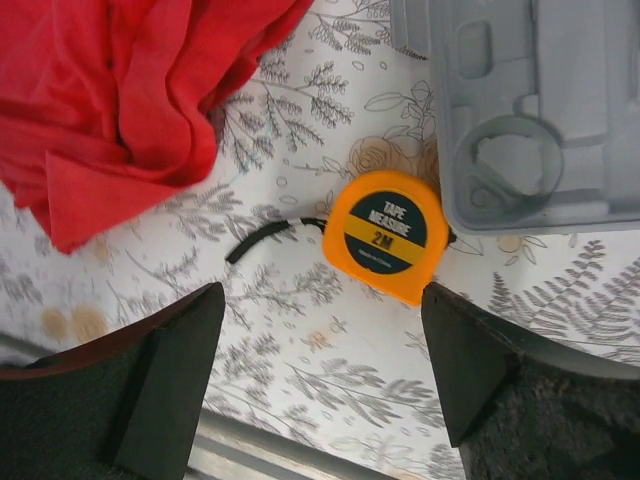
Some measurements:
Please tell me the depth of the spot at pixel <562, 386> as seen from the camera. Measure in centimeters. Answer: The spot at pixel <562, 386> sits about 6.1 centimeters away.
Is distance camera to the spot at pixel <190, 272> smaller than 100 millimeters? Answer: no
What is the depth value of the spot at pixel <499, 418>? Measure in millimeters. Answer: Looks like 84 millimeters.
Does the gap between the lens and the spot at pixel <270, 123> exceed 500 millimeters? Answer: no
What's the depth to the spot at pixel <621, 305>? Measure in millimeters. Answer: 176 millimeters.
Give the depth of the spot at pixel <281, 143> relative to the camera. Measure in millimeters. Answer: Depth: 223 millimeters.
